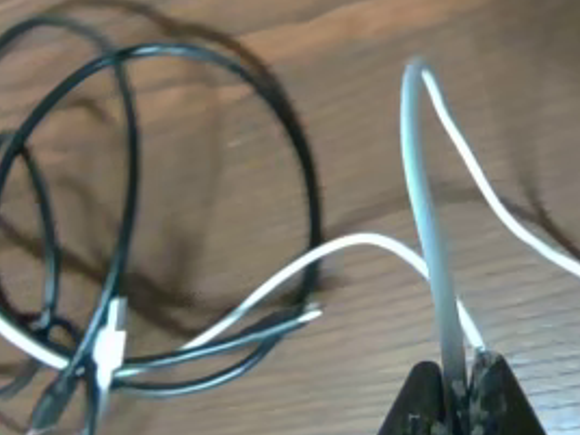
The spot at pixel x=98, y=236 lies at roughly 32.8 cm from the camera.
The camera's distance to the spot at pixel x=431, y=189 comes out to 24.9 cm.
Of the spot at pixel x=247, y=351 and the spot at pixel x=466, y=70, the shallower in depth is the spot at pixel x=466, y=70.
The estimated depth of the spot at pixel x=107, y=139 from the camera is 32.8 cm.
Comparing how far the spot at pixel x=150, y=403 and the spot at pixel x=401, y=35 are from the camera, the farther is the spot at pixel x=150, y=403.
The spot at pixel x=247, y=351 and the spot at pixel x=107, y=139 sit about 11.4 cm from each other.
